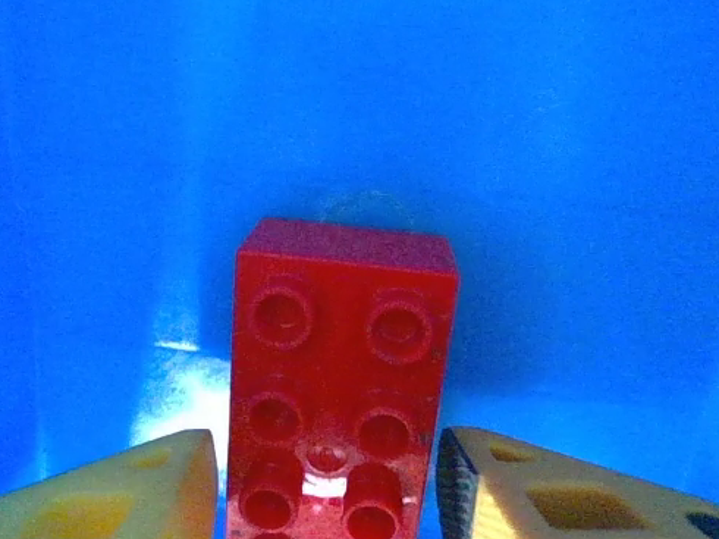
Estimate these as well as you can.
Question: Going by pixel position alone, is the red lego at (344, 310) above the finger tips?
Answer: Yes.

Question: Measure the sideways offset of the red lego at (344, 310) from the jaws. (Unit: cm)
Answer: Right: 0.2 centimeters.

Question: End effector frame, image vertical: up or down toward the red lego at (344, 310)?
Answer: Up.

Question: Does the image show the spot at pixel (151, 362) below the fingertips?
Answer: No.

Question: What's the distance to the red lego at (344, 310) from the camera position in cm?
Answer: 7.7 centimeters.

